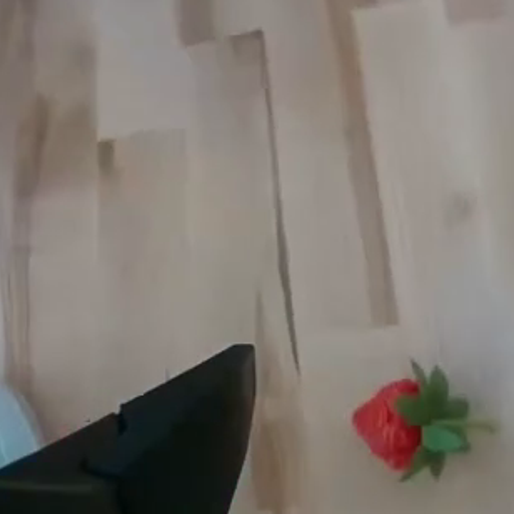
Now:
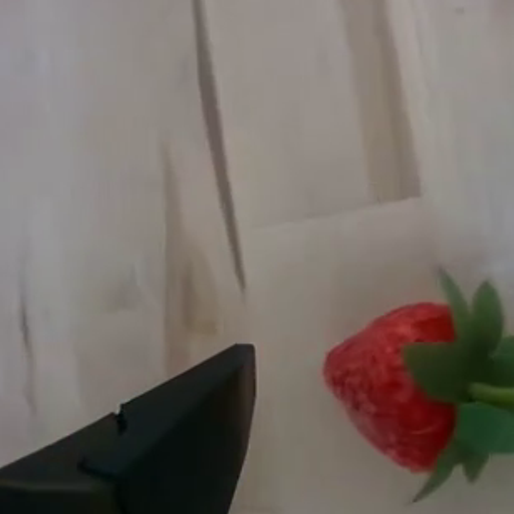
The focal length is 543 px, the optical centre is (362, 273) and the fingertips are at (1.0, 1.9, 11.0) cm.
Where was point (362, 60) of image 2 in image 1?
[374, 244]
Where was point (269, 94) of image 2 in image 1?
[319, 262]
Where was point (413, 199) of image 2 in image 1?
[394, 326]
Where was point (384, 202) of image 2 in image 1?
[379, 327]
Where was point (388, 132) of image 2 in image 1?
[387, 286]
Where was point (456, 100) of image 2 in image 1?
[429, 269]
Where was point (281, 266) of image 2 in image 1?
[324, 362]
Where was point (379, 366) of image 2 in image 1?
[380, 413]
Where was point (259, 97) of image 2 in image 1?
[313, 263]
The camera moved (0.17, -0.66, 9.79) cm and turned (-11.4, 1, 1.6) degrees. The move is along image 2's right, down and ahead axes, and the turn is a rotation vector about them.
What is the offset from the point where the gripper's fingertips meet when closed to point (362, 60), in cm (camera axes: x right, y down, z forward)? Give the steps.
In image 1: (374, 244)
Lens distortion: small
Corrected for the turn = (374, 244) rotated by (11.4, -1, -1.6) degrees = (362, 133)
Disparity in y = 133 − 60 = 73 px
Pixels from centre = 133 − 273 = -140 px
Depth = (focal length × move down − pixels from centre × move ahead) ÷ disparity = (543 × (-0.66) − (-140) × 9.79) ÷ 73 = (-358.38 − (-1370.6)) ÷ 73 = 1012.22 ÷ 73 = 13.9 cm
Right of the camera = (x − centre x) × depth ÷ focal length = (362 − 362) × 13.9 ÷ 543 = 0.0 cm
Down from the camera = (y − centre y) × depth ÷ focal length = (60 − 273) × 13.9 ÷ 543 = -5.5 cm
Offset = (right, down, depth) − fingertips = (0.0, -5.5, 13.9) − (1.0, 1.9, 11.0) = (-1.0, -7.4, 2.9) cm
Between the fingers? no
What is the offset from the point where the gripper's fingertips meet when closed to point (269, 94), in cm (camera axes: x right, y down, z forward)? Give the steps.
In image 1: (319, 262)
Lens distortion: small
Corrected for the turn = (319, 262) rotated by (11.4, -1, -1.6) degrees = (306, 153)
Disparity in y = 153 − 94 = 59 px
Pixels from centre = 153 − 273 = -120 px
Depth = (focal length × move down − pixels from centre × move ahead) ÷ disparity = (543 × (-0.66) − (-120) × 9.79) ÷ 59 = (-358.38 − (-1174.8)) ÷ 59 = 816.42 ÷ 59 = 13.8 cm
Right of the camera = (x − centre x) × depth ÷ focal length = (269 − 362) × 13.8 ÷ 543 = -2.4 cm
Down from the camera = (y − centre y) × depth ÷ focal length = (94 − 273) × 13.8 ÷ 543 = -4.5 cm
Offset = (right, down, depth) − fingertips = (-2.4, -4.5, 13.8) − (1.0, 1.9, 11.0) = (-3.4, -6.4, 2.8) cm
Between the fingers? no
